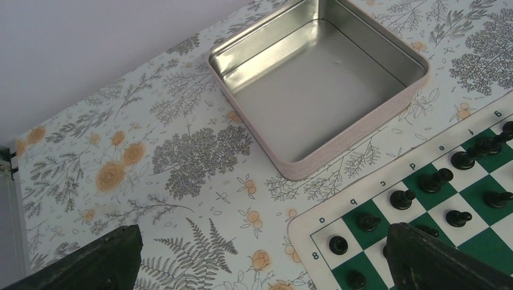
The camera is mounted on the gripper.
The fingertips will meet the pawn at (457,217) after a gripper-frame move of 18 centimetres to the right, 9 centimetres down and 12 centimetres forward.
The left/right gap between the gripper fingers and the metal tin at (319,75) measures 8 centimetres to the right.
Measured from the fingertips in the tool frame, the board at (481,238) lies 20 centimetres to the right, 11 centimetres down and 11 centimetres forward.
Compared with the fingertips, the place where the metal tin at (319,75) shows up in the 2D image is higher.
